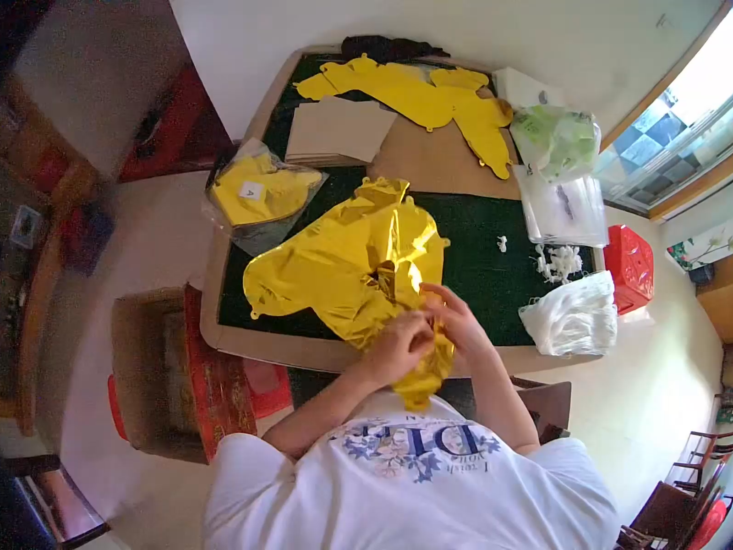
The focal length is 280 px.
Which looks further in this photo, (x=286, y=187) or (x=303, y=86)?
(x=303, y=86)

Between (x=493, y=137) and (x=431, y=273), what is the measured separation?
434 mm

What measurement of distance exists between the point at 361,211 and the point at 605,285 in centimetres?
60.7

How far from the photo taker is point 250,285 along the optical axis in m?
0.457

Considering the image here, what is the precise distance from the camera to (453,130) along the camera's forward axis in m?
0.618

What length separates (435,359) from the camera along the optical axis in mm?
424

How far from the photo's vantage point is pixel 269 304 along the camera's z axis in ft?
1.498

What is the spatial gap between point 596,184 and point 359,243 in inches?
27.44

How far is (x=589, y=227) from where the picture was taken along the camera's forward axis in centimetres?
53.9

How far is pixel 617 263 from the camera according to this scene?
0.804 metres

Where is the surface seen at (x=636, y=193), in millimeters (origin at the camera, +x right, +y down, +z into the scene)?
(2344, -726, 1521)

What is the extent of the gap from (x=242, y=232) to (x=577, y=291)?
2.332 ft

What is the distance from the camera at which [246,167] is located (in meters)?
0.557

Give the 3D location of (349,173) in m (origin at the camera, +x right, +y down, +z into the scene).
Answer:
(-0.038, -0.213, 0.568)

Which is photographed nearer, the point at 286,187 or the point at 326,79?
the point at 286,187

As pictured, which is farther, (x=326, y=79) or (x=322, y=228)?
(x=326, y=79)

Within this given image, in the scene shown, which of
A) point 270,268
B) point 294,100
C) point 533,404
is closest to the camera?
point 270,268

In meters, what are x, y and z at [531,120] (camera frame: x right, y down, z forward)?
(0.439, -0.424, 0.583)

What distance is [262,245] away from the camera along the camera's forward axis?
53.0 cm

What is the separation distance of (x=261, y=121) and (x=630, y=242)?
148.7cm

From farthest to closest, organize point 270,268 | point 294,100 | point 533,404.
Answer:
point 533,404, point 294,100, point 270,268

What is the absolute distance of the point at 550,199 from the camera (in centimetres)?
56.7

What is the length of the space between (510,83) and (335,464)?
103.0 cm
